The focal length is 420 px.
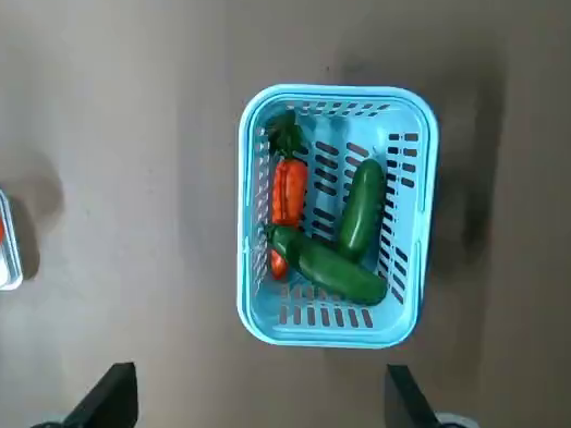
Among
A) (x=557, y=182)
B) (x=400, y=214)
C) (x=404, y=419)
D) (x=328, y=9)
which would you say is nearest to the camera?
(x=404, y=419)

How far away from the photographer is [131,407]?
0.445ft

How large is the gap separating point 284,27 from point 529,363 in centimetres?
59.4

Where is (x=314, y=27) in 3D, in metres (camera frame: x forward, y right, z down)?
(0.542, 0.037, -0.239)

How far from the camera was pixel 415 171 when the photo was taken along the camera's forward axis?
17.60 inches

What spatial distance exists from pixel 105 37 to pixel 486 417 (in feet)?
2.54

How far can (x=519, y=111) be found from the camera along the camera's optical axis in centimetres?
55.6

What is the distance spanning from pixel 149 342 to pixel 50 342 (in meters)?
0.15

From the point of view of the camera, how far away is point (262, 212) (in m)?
0.52

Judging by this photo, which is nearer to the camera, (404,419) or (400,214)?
(404,419)

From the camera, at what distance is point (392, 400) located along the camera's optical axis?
0.414ft

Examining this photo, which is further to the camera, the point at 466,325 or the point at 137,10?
the point at 466,325

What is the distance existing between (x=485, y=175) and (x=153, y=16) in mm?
487

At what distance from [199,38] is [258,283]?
0.32 meters

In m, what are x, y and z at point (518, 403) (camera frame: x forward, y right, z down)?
(0.634, 0.356, 0.290)

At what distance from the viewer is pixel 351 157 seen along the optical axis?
0.57 meters

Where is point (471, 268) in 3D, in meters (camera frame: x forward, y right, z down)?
(0.597, 0.265, 0.078)

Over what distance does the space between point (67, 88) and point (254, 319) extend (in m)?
0.40

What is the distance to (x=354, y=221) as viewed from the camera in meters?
0.55

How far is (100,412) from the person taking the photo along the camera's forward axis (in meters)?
0.11

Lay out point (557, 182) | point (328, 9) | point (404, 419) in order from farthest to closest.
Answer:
point (557, 182) → point (328, 9) → point (404, 419)

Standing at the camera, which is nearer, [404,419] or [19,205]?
[404,419]

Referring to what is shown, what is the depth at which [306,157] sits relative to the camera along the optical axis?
0.57 meters
